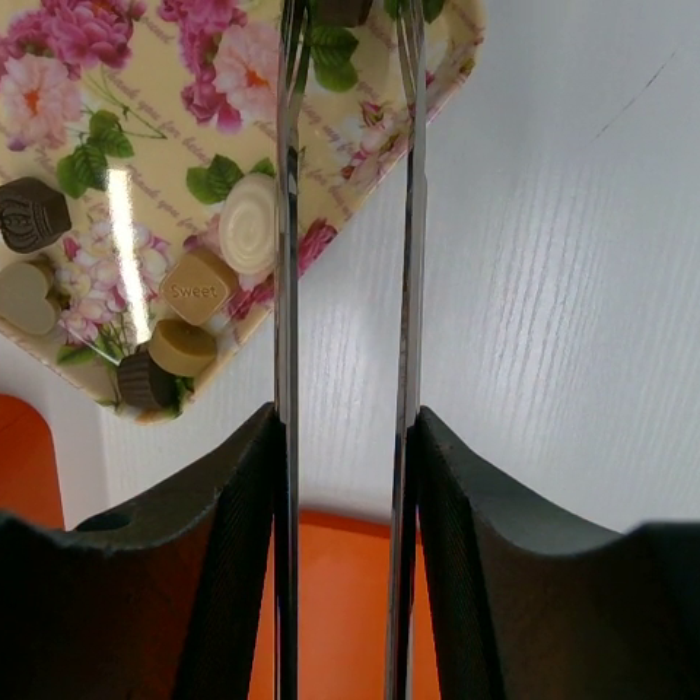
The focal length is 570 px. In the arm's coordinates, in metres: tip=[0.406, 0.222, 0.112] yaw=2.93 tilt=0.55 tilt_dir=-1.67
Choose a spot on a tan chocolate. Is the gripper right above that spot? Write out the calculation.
Tan chocolate: at (184, 350)
Going straight down, the gripper lands at: (365, 321)
Error right in the picture ≈ -0.070 m
Error up in the picture ≈ -0.008 m
Picture right, in the arm's axes = (cos(yaw), sin(yaw)) = (cos(2.93), sin(2.93)) = (-0.978, 0.210)
Picture up, in the arm's axes = (-sin(yaw), cos(yaw)) = (-0.210, -0.978)
Move = error right · picture right + error up · picture up = -0.070 · (-0.978, 0.210) + (-0.008) · (-0.210, -0.978) = (0.070, -0.007) m
New position = tip + move = (0.406, 0.222) + (0.070, -0.007) = (0.476, 0.215) m
Distance to move = √(0.070² + (-0.007)²) = 0.070 m
Lined up (within 0.02 m)? 0.070 ≥ 0.02, so no
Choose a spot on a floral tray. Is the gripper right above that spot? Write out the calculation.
Floral tray: at (152, 94)
Going straight down, the gripper lands at: (365, 321)
Error right in the picture ≈ -0.078 m
Error up in the picture ≈ 0.087 m
Picture right, in the arm's axes = (cos(yaw), sin(yaw)) = (cos(2.93), sin(2.93)) = (-0.978, 0.210)
Picture up, in the arm's axes = (-sin(yaw), cos(yaw)) = (-0.210, -0.978)
Move = error right · picture right + error up · picture up = -0.078 · (-0.978, 0.210) + 0.087 · (-0.210, -0.978) = (0.058, -0.101) m
New position = tip + move = (0.406, 0.222) + (0.058, -0.101) = (0.464, 0.121) m
Distance to move = √(0.058² + (-0.101)²) = 0.116 m
Lined up (within 0.02 m)? 0.116 ≥ 0.02, so no
